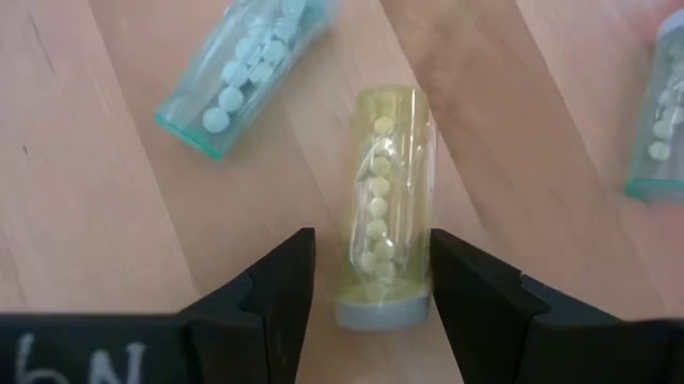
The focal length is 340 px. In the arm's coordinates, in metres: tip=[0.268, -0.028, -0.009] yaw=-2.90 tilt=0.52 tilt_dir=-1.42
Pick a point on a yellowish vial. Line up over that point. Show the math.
Yellowish vial: at (382, 203)
Where the gripper would land: (375, 249)
Error right in the image ≈ 0.002 m
Error up in the image ≈ 0.014 m
Image right, in the arm's axes = (cos(yaw), sin(yaw)) = (cos(-2.90), sin(-2.90)) = (-0.971, -0.239)
Image up, in the arm's axes = (-sin(yaw), cos(yaw)) = (0.239, -0.971)
Move = error right × image right + error up × image up = 0.002 × (-0.971, -0.239) + 0.014 × (0.239, -0.971) = (0.001, -0.014) m
New position = tip + move = (0.268, -0.028) + (0.001, -0.014) = (0.269, -0.042) m
Distance to move = √(0.001² + (-0.014)²) = 0.014 m
Already lined up (within 0.02 m)? 0.014 < 0.02, so yes
